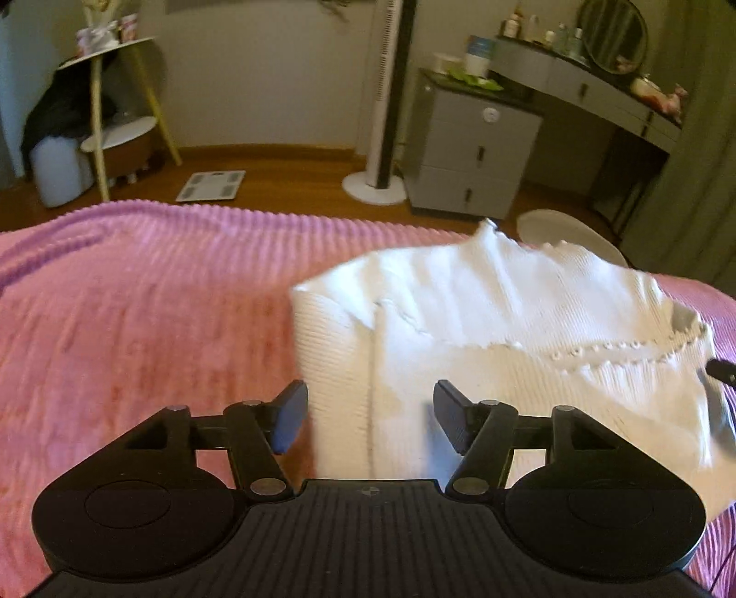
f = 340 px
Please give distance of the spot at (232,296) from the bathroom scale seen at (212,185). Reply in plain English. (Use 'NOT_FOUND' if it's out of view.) Looks like 131.5 cm.
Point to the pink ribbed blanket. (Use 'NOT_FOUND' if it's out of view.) (138,331)
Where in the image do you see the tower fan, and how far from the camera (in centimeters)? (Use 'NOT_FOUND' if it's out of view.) (387,96), 109.9 cm
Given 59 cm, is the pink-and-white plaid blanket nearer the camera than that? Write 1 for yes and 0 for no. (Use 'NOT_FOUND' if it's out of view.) NOT_FOUND
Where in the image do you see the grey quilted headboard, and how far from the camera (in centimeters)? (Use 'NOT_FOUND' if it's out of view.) NOT_FOUND
